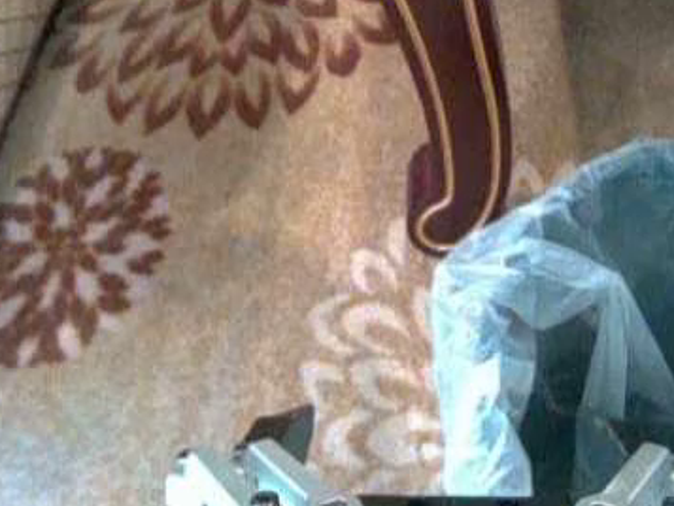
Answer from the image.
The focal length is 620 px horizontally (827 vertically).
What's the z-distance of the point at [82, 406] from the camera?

The camera is 58.9 cm from the point at [82, 406].

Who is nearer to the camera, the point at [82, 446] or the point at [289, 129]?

The point at [82, 446], I think.

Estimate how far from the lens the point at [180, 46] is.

The camera is 80.3 cm from the point at [180, 46].

